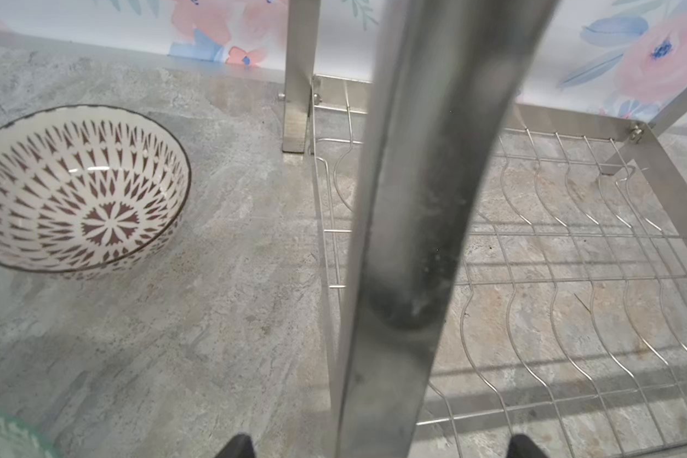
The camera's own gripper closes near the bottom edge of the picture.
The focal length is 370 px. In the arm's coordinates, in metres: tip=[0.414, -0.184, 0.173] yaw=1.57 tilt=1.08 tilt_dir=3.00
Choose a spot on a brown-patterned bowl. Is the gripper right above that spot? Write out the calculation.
Brown-patterned bowl: pixel (69, 190)
Where the gripper would land: (381, 454)
Gap right in the picture ≈ -0.182 m
Gap up in the picture ≈ 0.158 m
Picture right, in the arm's axes = (cos(yaw), sin(yaw)) = (cos(1.57), sin(1.57)) = (0.001, 1.000)
Picture up, in the arm's axes = (-sin(yaw), cos(yaw)) = (-1.000, 0.001)
Move = gap right · picture right + gap up · picture up = -0.182 · (0.001, 1.000) + 0.158 · (-1.000, 0.001) = (-0.158, -0.182) m
Goal = tip + move = (0.414, -0.184) + (-0.158, -0.182) = (0.256, -0.366) m
Length of the move = √((-0.158)² + (-0.182)²) = 0.241 m
Lined up (within 0.02 m)? 0.241 ≥ 0.02, so no
